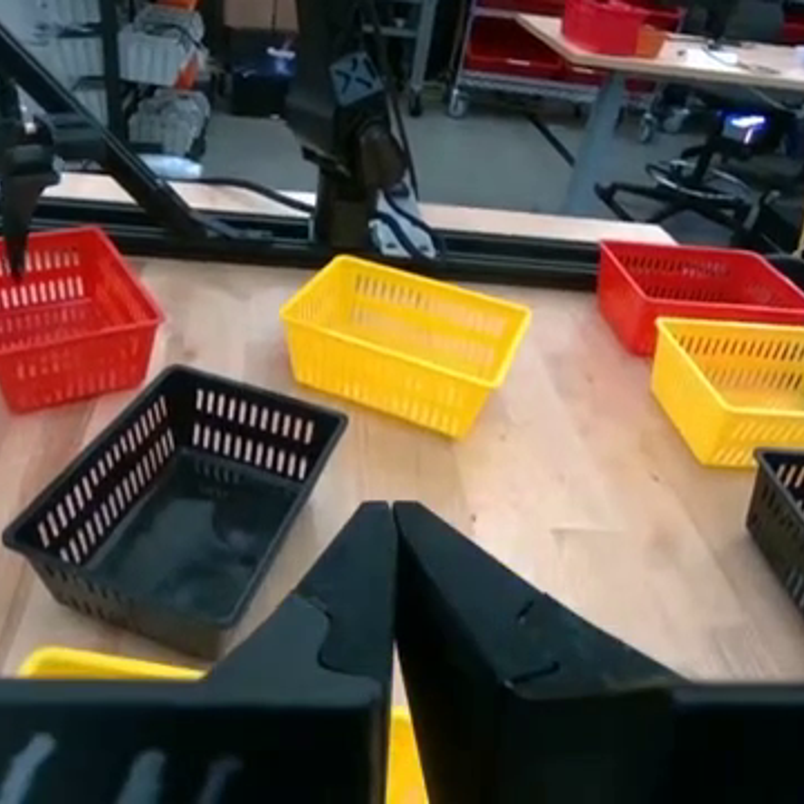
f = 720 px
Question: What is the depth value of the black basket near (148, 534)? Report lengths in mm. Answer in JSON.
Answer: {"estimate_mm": 382}

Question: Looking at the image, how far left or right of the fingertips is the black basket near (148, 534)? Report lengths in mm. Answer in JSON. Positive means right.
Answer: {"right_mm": -102}

